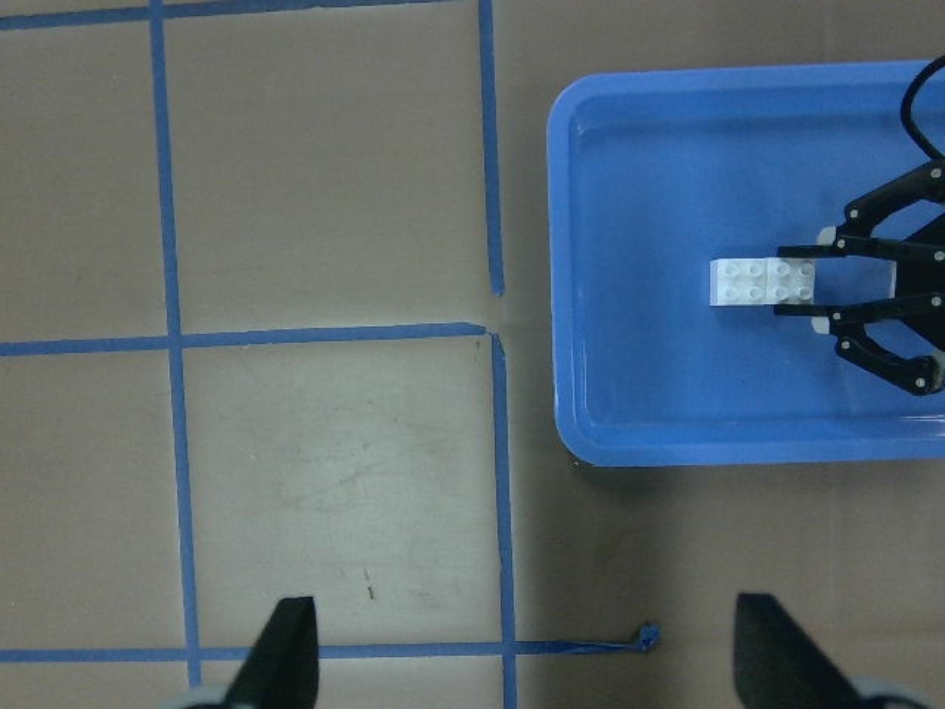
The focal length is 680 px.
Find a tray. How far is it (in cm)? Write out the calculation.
Position in the image: (681, 170)
Edges: (737, 70), (752, 461)
Size in pixels = √((752 − 737)² + (461 − 70)²) = 391 px
True size ≈ 26.1 cm
Depth = focal length × true size / size in pixels = 680 × 26.1 / 391 = 45.4 cm
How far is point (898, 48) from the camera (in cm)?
48.0
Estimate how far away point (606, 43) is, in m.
0.488
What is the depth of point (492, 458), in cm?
50.6
